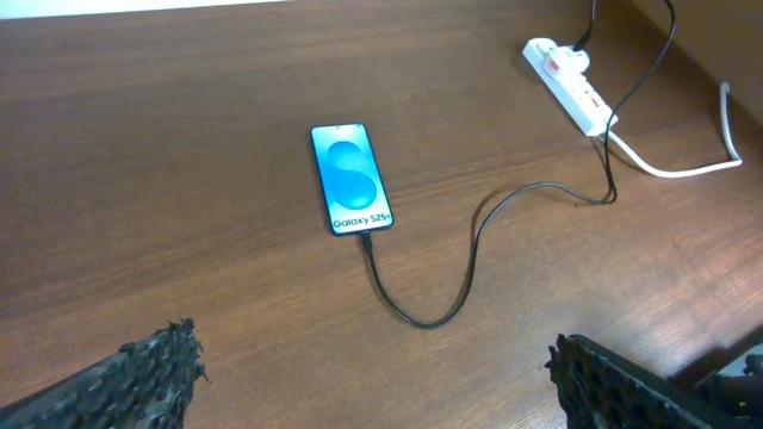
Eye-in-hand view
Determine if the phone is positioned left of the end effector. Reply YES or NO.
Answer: YES
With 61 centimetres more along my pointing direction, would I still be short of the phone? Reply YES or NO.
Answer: NO
